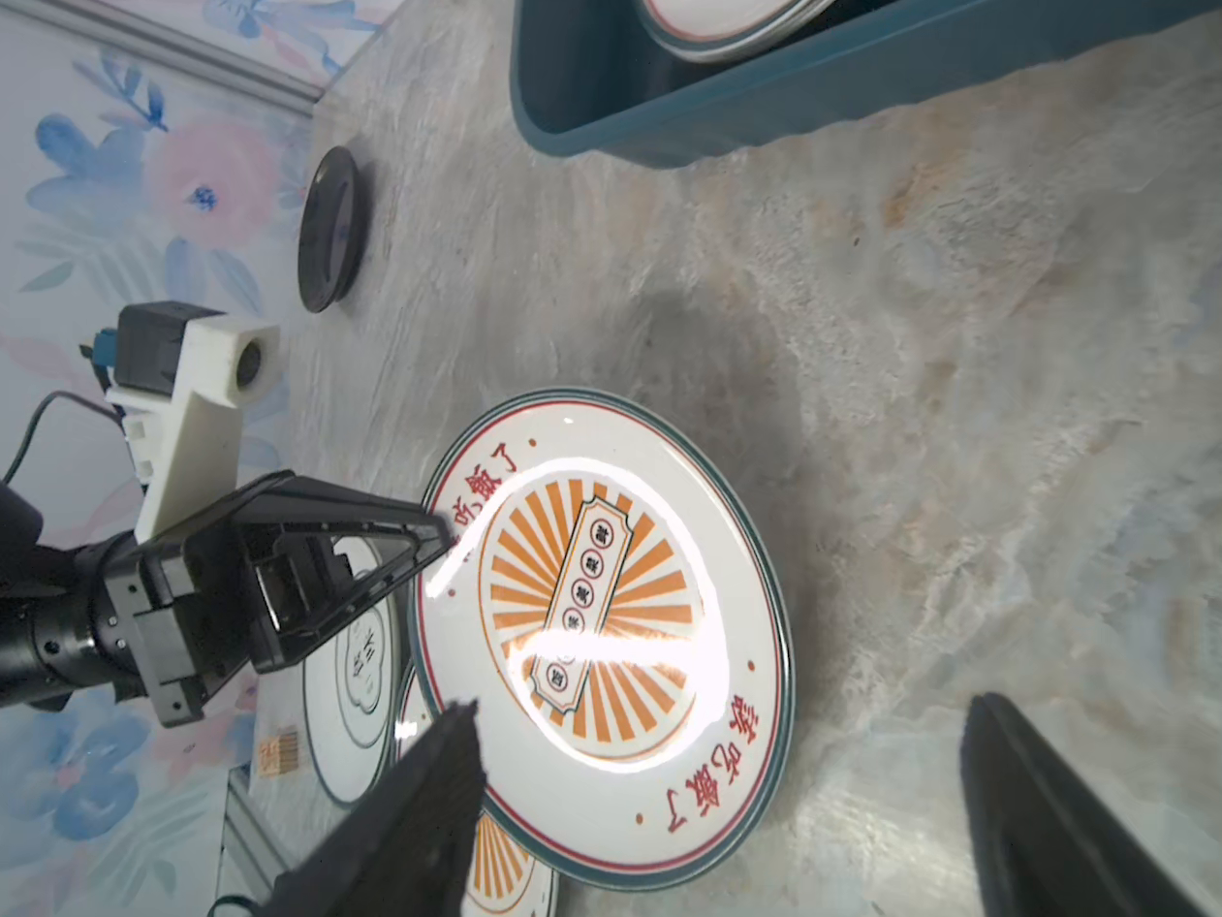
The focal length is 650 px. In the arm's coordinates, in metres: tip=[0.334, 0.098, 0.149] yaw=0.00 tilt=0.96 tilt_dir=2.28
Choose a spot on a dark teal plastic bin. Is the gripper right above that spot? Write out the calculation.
Dark teal plastic bin: at (970, 2)
Where the gripper would land: (1008, 623)
Error right in the image ≈ 0.029 m (measured in the arm's xy plane; from this camera angle, the point appears left of the landing spot)
Error up in the image ≈ 0.135 m
Image right, in the arm's axes = (cos(yaw), sin(yaw)) = (cos(0.00), sin(0.00)) = (1.000, 0.000)
Image up, in the arm's axes = (-sin(yaw), cos(yaw)) = (0.000, 1.000)
Move = error right * image right + error up * image up = 0.029 * (1.000, 0.000) + 0.135 * (0.000, 1.000) = (0.029, 0.135) m
Goal = tip + move = (0.334, 0.098) + (0.029, 0.135) = (0.363, 0.233) m
Distance to move = sqrt(0.029^2 + 0.135^2) = 0.138 m
Lined up (within 0.02 m)? 0.138 >= 0.02, so no
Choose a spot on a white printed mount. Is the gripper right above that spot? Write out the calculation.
White printed mount: at (182, 430)
Where the gripper would land: (1008, 623)
Error right in the image ≈ -0.253 m
Error up in the image ≈ 0.062 m
Image right, in the arm's axes = (cos(yaw), sin(yaw)) = (cos(0.00), sin(0.00)) = (1.000, 0.000)
Image up, in the arm's axes = (-sin(yaw), cos(yaw)) = (0.000, 1.000)
Move = error right * image right + error up * image up = -0.253 * (1.000, 0.000) + 0.062 * (0.000, 1.000) = (-0.253, 0.062) m
Goal = tip + move = (0.334, 0.098) + (-0.253, 0.062) = (0.081, 0.160) m
Distance to move = sqrt((-0.253)^2 + 0.062^2) = 0.260 m
Lined up (within 0.02 m)? 0.260 >= 0.02, so no
